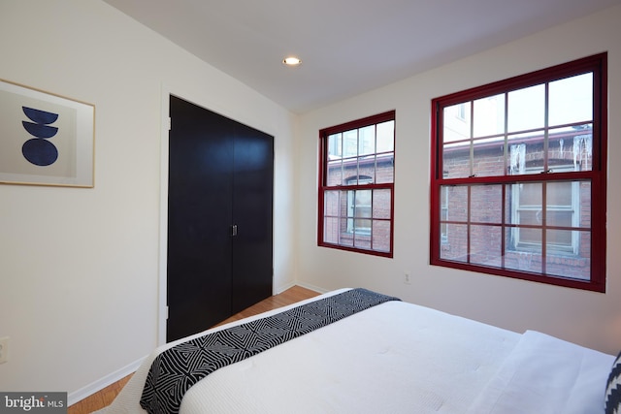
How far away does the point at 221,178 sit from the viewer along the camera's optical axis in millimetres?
2570

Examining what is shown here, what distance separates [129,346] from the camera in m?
1.87

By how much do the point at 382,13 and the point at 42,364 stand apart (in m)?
3.05

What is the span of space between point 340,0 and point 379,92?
1.39 metres

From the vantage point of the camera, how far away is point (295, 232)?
3.83 meters

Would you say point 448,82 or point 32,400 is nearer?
point 32,400

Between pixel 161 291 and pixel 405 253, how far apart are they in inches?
90.7

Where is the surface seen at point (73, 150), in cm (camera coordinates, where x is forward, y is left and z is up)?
(157, 144, 34)

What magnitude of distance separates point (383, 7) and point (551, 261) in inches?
89.9

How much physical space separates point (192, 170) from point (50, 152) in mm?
916

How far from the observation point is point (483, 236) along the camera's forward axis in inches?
92.1

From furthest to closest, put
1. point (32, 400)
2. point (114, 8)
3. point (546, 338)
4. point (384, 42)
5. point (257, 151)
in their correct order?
point (257, 151), point (384, 42), point (114, 8), point (32, 400), point (546, 338)

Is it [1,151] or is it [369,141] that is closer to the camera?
[1,151]

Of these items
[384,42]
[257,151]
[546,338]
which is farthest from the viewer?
[257,151]

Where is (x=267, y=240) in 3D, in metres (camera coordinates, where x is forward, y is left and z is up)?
(3.32, 0.56, -0.44)

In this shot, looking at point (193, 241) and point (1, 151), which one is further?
point (193, 241)

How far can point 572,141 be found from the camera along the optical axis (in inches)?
77.1

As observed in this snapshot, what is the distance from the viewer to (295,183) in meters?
3.81

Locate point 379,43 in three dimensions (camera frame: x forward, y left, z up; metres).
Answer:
(2.13, -0.57, 1.36)

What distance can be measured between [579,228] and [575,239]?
9 cm

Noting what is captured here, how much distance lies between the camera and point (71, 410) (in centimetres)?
151

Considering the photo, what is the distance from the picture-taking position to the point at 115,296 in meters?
1.78

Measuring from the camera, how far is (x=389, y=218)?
2971 mm
